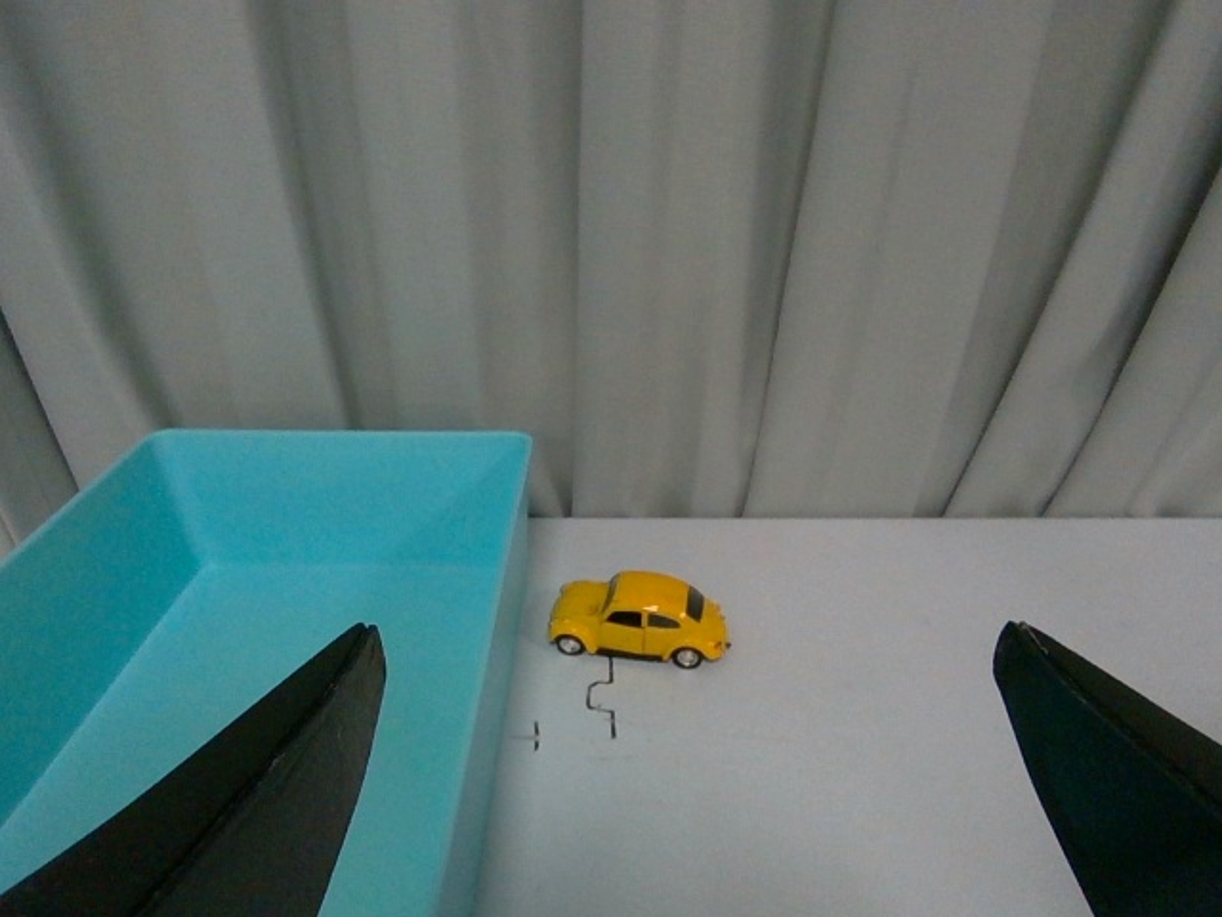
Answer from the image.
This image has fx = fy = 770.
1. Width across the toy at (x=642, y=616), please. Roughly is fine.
49 mm
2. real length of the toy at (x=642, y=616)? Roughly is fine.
101 mm
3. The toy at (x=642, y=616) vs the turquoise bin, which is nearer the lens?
the toy
